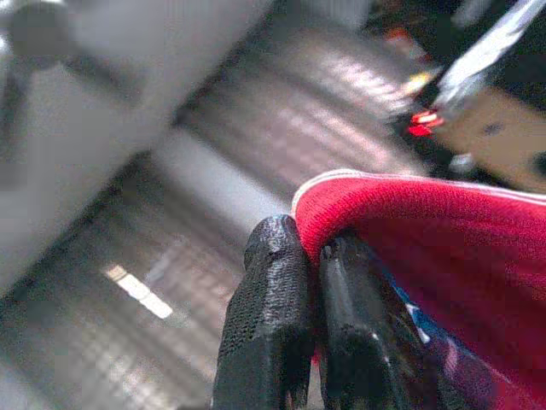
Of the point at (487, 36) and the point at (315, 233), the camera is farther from the point at (487, 36).
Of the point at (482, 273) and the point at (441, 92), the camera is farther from the point at (441, 92).
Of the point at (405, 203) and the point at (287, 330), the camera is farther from the point at (405, 203).
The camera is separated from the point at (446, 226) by 3.6 in.
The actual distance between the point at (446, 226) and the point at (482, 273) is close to 0.9 in.
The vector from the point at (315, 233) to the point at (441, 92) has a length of 43.6 in.
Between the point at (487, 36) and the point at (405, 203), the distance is 43.3 in.
